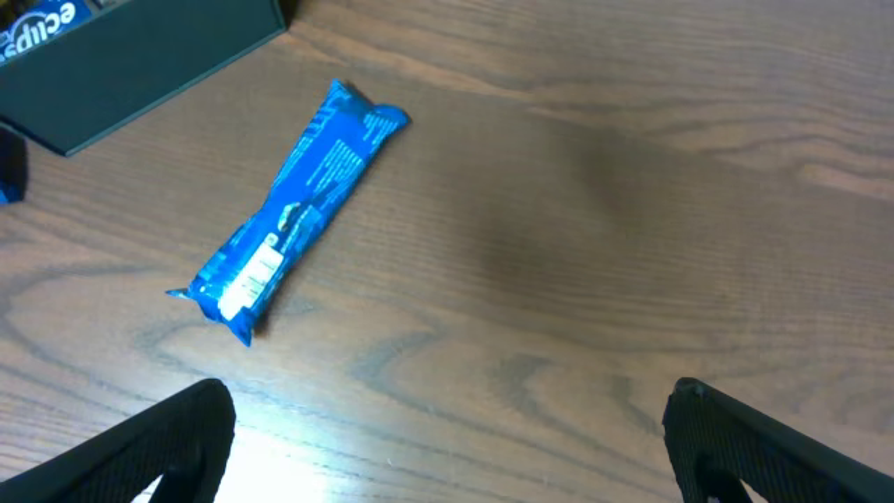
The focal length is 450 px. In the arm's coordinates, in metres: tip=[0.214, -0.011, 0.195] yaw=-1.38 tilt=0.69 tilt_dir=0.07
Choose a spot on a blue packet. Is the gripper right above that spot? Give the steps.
Blue packet: at (349, 130)
Going straight down, the gripper lands at: (412, 384)
Error right in the image: about -0.045 m
Error up in the image: about 0.154 m
Image right, in the arm's axes = (cos(yaw), sin(yaw)) = (cos(-1.38), sin(-1.38)) = (0.190, -0.982)
Image up, in the arm's axes = (-sin(yaw), cos(yaw)) = (0.982, 0.190)
Move = error right * image right + error up * image up = -0.045 * (0.190, -0.982) + 0.154 * (0.982, 0.190) = (0.143, 0.073) m
Goal = tip + move = (0.214, -0.011) + (0.143, 0.073) = (0.357, 0.062) m
Length of the move = sqrt(0.143^2 + 0.073^2) = 0.161 m
Lined up (within 0.02 m)? 0.161 >= 0.02, so no
